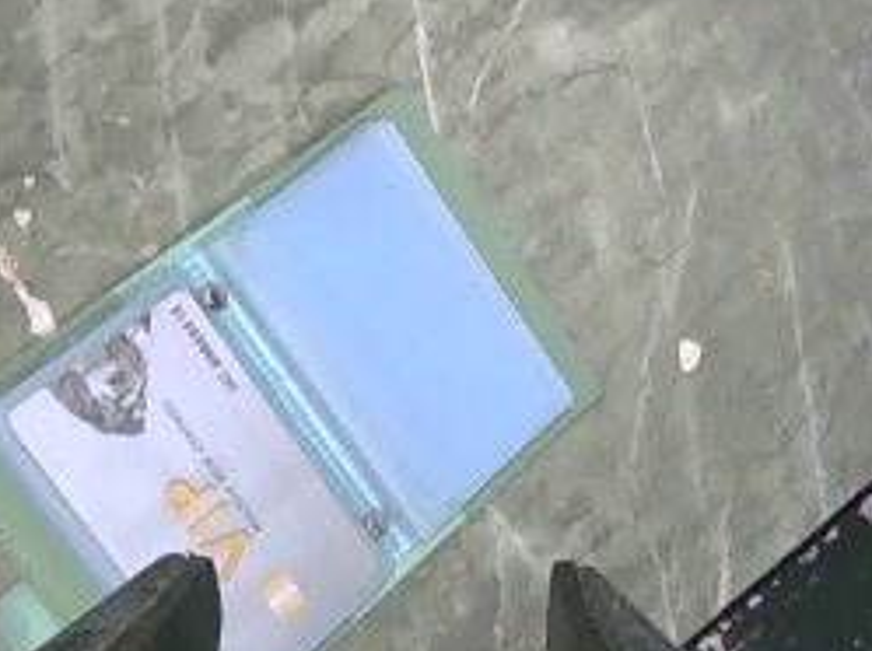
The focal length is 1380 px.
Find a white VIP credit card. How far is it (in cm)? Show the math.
Location: (152, 432)
Edges: (87, 346), (317, 646)
Size in pixels = sqrt((317 - 87)^2 + (646 - 346)^2) = 378 px
True size ≈ 9.2 cm
Distance = focal length * true size / size in pixels = 1380 * 9.2 / 378 = 33.6 cm
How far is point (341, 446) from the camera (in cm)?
35.4
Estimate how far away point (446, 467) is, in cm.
37.0
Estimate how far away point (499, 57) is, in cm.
39.6
